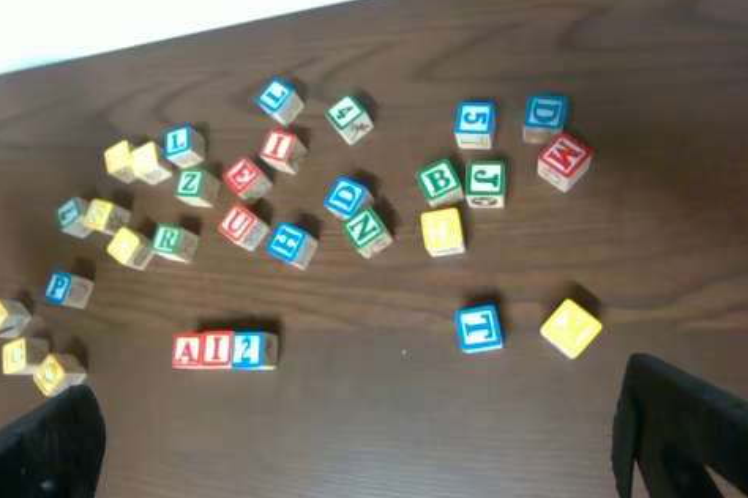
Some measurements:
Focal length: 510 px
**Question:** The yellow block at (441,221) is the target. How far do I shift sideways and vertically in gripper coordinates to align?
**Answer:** 77 mm right, then 98 mm down

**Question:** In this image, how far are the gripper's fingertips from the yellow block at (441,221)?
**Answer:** 333 mm

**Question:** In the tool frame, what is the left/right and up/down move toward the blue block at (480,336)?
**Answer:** 100 mm right, then 161 mm down

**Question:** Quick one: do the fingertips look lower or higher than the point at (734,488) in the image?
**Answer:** higher

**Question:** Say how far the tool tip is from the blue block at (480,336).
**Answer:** 307 mm

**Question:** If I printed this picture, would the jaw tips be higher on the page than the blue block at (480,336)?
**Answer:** no

